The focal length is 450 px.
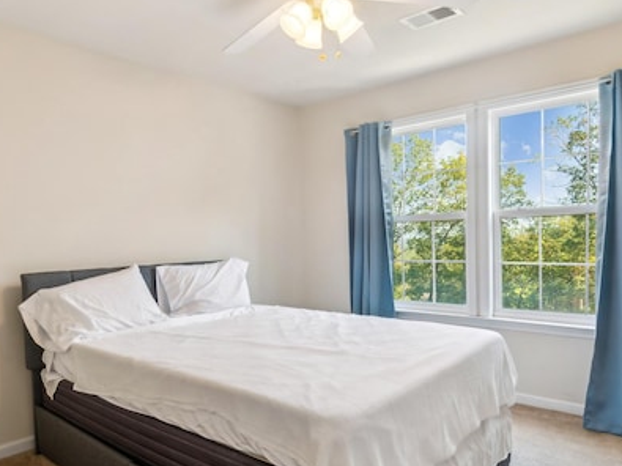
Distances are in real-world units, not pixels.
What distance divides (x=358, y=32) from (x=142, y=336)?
6.13 ft

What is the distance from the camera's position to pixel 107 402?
2.01 meters

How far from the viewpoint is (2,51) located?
246 cm

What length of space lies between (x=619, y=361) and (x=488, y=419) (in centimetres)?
125

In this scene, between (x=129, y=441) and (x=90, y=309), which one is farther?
(x=90, y=309)

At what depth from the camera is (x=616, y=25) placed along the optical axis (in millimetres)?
2890

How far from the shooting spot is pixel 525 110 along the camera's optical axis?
10.9 ft

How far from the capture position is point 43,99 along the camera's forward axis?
2.64 metres

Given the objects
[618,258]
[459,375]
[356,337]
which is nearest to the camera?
[459,375]

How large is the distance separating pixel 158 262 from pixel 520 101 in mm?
2801

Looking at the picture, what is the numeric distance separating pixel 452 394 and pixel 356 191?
2.36m

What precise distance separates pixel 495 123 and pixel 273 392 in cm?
277

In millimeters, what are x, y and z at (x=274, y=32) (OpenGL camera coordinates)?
(-231, 1234, -2773)

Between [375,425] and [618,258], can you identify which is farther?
[618,258]

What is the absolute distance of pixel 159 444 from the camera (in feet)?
5.79

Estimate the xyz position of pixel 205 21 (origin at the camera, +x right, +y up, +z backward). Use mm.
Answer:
(-606, 1203, -2533)

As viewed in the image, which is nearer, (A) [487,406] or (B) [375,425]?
(B) [375,425]

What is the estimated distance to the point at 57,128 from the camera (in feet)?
8.86

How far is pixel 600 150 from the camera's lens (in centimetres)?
292

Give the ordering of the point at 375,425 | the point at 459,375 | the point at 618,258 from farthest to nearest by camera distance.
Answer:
the point at 618,258, the point at 459,375, the point at 375,425

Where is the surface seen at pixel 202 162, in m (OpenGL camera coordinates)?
(-0.88, 0.56, -3.57)

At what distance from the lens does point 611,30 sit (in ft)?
9.54

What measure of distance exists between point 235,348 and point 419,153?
2.46 metres
